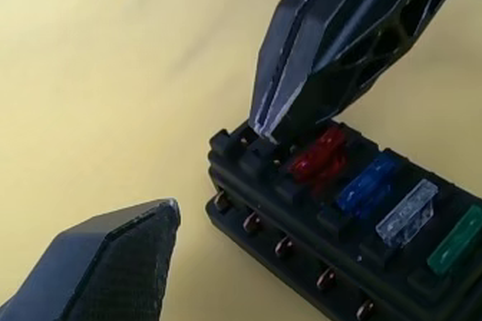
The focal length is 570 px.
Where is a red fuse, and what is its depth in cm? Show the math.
Position in the image: (323, 158)
Endpoints: (297, 183), (345, 139)
Size in pixels = √((345 − 297)² + (183 − 139)²) = 65 px
Physical size ≈ 1.8 cm
Distance from the camera = focal length × physical size ÷ size in pixels = 570 × 1.8 ÷ 65 = 15.8 cm
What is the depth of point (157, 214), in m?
0.093
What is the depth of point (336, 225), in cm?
14.2
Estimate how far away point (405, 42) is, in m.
0.139
